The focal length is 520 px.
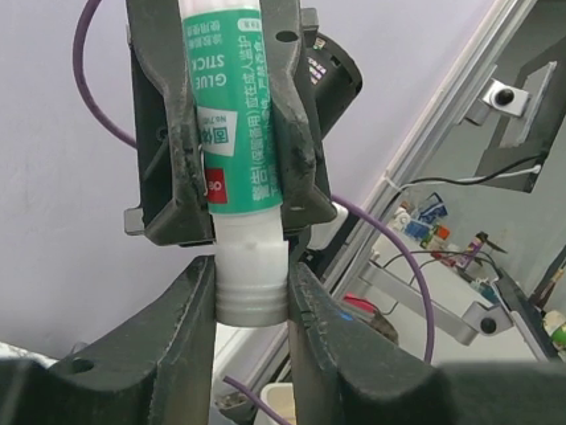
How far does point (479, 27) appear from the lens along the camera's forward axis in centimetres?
76.5

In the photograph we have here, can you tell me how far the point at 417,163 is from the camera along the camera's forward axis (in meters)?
0.792

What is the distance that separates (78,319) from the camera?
75.1cm

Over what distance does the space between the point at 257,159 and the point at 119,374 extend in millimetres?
66

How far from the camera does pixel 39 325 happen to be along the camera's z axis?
0.734 m

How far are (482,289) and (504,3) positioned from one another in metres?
2.427

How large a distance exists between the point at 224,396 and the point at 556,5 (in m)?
4.048

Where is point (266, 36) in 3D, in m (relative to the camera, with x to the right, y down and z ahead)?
(-0.006, -0.061, 0.180)

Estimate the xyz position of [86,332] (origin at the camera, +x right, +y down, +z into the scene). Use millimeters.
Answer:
(-295, 181, 764)

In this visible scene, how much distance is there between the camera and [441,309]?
818 millimetres

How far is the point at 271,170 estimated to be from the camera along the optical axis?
0.127 metres

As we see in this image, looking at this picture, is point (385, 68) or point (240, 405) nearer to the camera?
point (385, 68)

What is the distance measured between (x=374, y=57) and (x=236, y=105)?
66.5cm

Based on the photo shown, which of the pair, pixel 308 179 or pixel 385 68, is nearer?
pixel 308 179

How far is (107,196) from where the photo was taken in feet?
2.291

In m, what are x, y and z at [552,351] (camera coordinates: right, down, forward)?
(0.309, 0.160, 0.608)

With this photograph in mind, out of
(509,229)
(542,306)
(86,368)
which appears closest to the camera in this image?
(86,368)

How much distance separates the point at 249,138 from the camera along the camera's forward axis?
122 mm

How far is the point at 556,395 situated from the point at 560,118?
68.6 centimetres

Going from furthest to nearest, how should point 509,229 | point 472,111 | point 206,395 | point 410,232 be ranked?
point 410,232
point 509,229
point 472,111
point 206,395

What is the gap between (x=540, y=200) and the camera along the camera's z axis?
318.6 centimetres

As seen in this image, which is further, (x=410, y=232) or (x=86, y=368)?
(x=410, y=232)

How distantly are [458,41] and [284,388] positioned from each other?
59.6 centimetres
